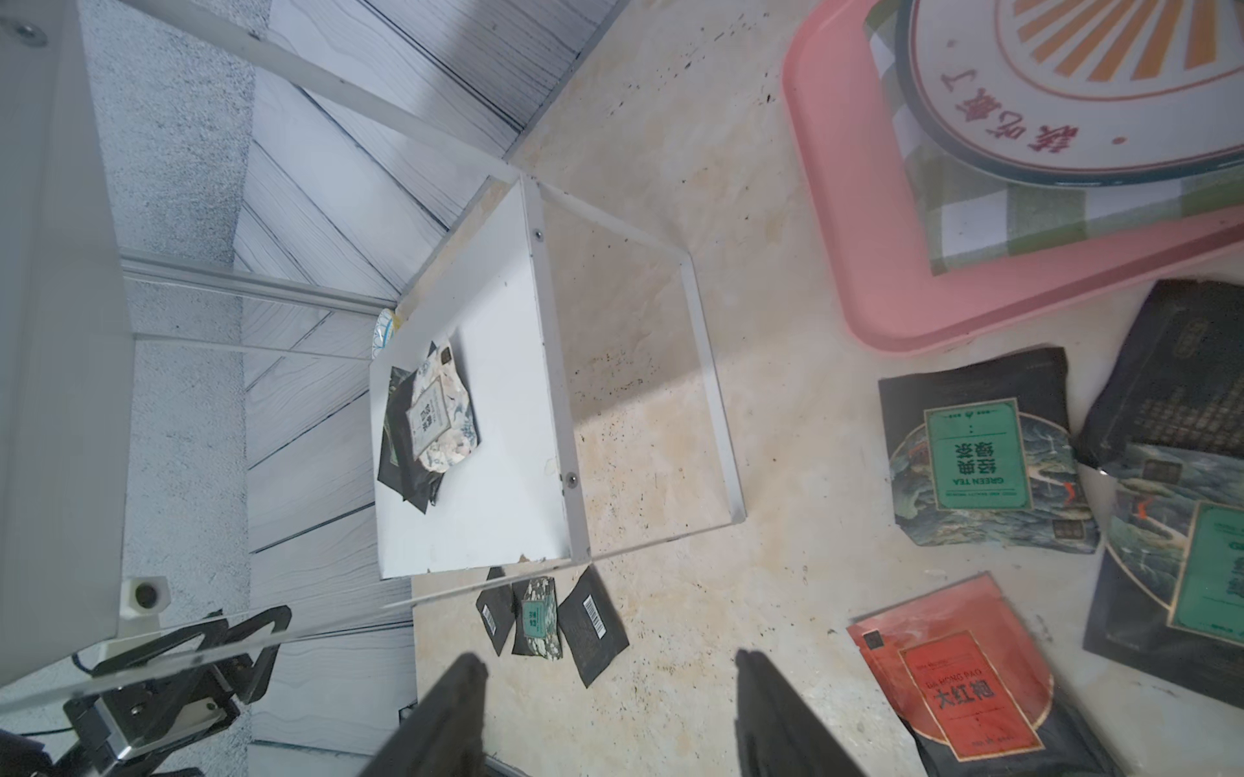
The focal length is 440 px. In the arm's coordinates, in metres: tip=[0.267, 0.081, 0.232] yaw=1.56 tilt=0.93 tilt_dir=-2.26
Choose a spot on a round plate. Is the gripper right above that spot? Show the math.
Round plate: at (1064, 92)
Spot straight below the gripper: (895, 530)
Offset right in the picture ≈ 0.073 m
Offset up in the picture ≈ 0.187 m
Picture right, in the arm's axes = (cos(yaw), sin(yaw)) = (cos(1.56), sin(1.56)) = (0.011, 1.000)
Picture up, in the arm's axes = (-sin(yaw), cos(yaw)) = (-1.000, 0.011)
Move = offset right × picture right + offset up × picture up = 0.073 × (0.011, 1.000) + 0.187 × (-1.000, 0.011) = (-0.186, 0.075) m
Goal = tip + move = (0.267, 0.081) + (-0.186, 0.075) = (0.081, 0.156) m
Length of the move = √((-0.186)² + 0.075²) = 0.201 m
Lined up (within 0.02 m)? 0.201 ≥ 0.02, so no
